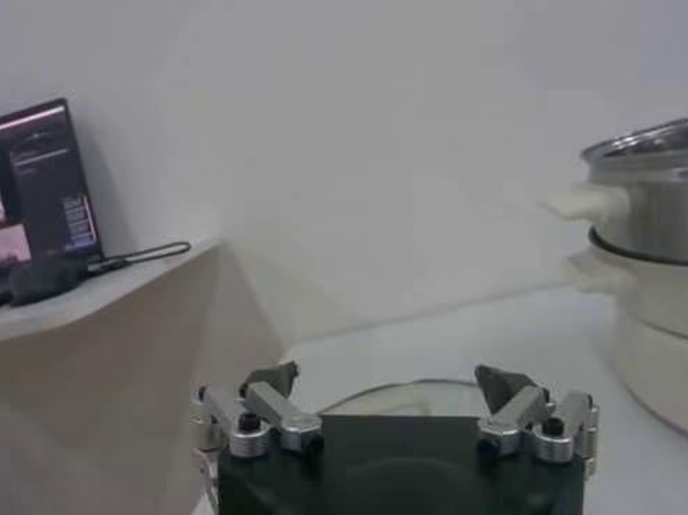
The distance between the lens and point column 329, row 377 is 61.3 centimetres.
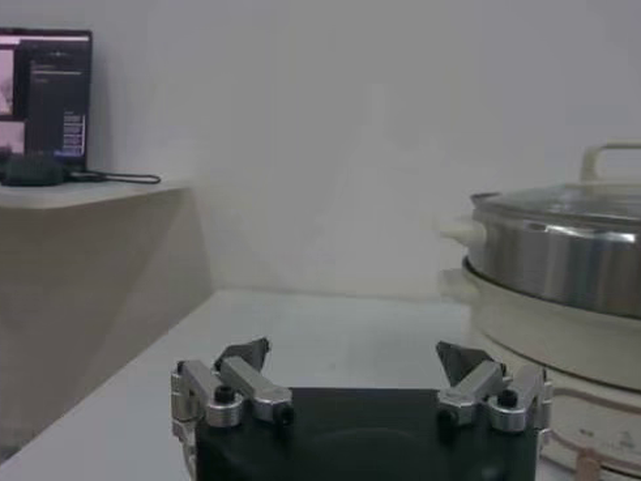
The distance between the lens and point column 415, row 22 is 71.3 centimetres.
